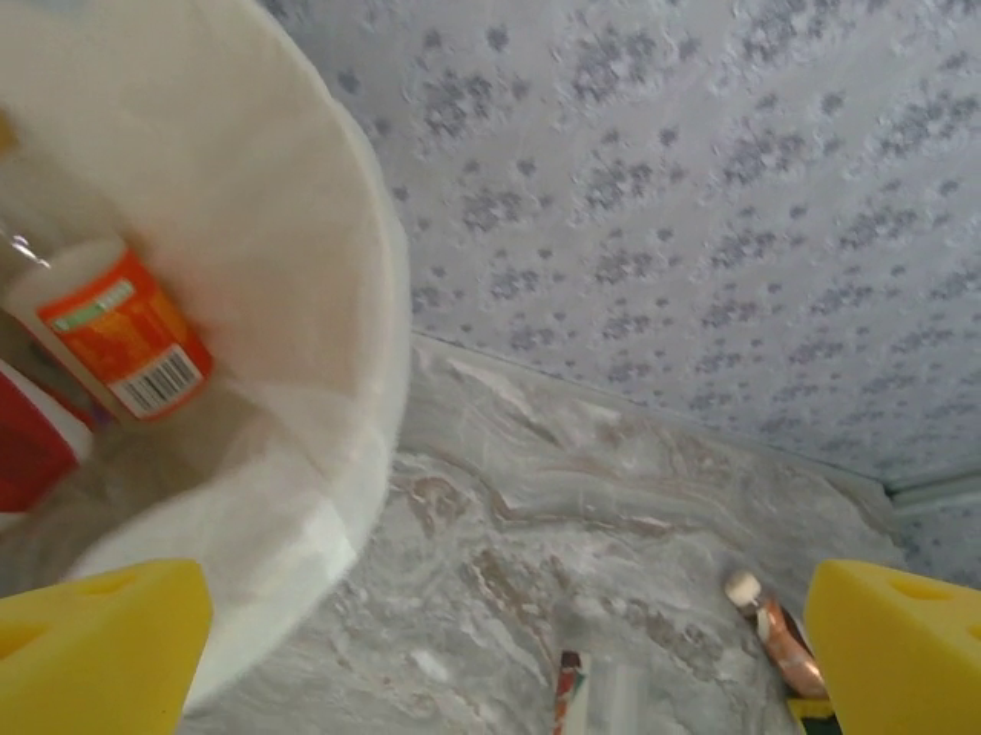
How much reach is still needed along the approach axis to get level with the bin at (284, 291) (millimeters)? Tell me briefly. 158 mm or so.
sideways move needed to align with the bin at (284, 291) (millimeters)? Tell me briefly. Best guess: 88 mm to the left.
